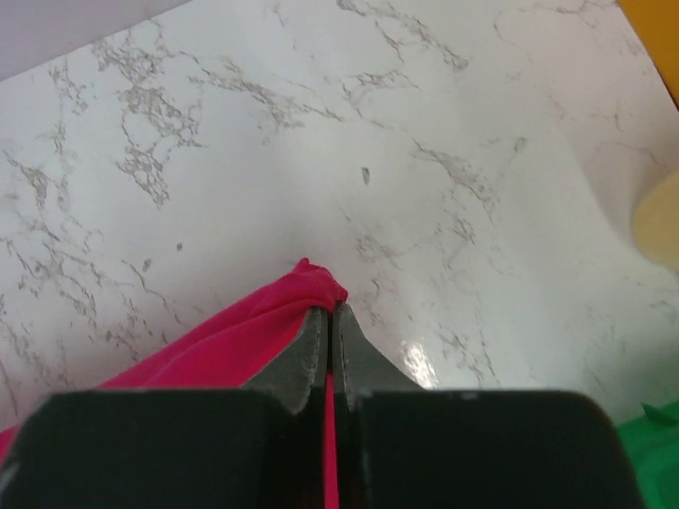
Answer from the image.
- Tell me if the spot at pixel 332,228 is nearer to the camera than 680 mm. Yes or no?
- yes
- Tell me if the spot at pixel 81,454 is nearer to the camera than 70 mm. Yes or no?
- yes
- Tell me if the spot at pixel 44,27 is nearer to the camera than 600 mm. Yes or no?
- yes
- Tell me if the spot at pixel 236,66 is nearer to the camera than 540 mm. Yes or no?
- yes
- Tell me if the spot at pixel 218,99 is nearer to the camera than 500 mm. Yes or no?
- yes
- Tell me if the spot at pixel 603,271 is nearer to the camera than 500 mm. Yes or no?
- yes
